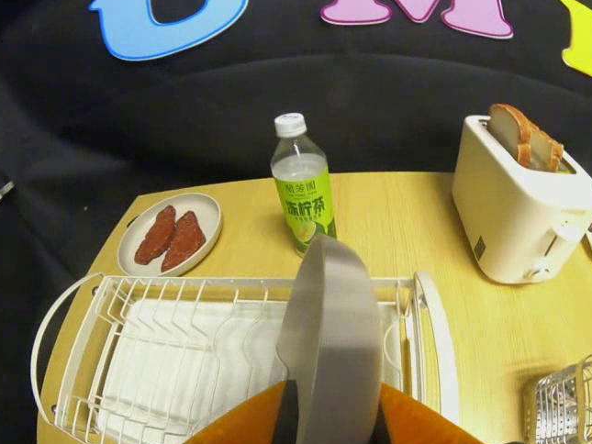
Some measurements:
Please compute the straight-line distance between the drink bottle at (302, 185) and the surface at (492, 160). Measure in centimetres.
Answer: around 21.0 cm
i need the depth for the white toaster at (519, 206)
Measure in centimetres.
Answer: around 23.4 cm
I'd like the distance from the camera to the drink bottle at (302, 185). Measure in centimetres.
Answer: around 30.7 cm
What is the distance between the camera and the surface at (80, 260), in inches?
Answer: around 27.6 in
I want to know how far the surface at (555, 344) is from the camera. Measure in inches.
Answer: around 8.5 in
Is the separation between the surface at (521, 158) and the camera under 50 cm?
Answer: yep
